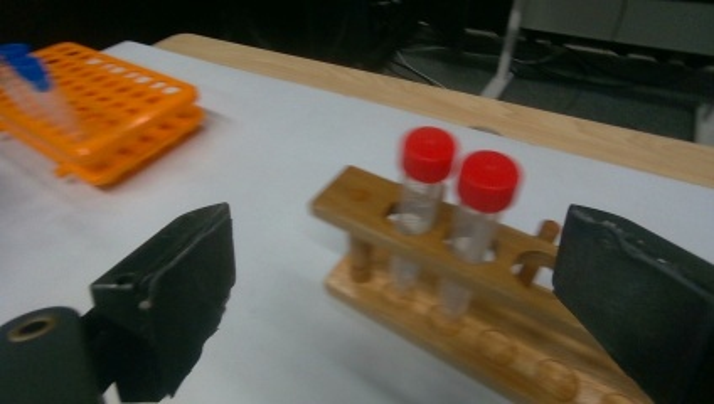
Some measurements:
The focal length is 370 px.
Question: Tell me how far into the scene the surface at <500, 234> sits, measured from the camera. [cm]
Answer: 15.8 centimeters.

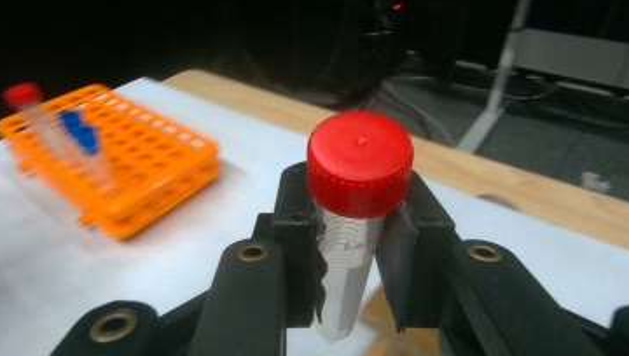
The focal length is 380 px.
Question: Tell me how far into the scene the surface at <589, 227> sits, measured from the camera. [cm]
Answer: 36.8 centimeters.

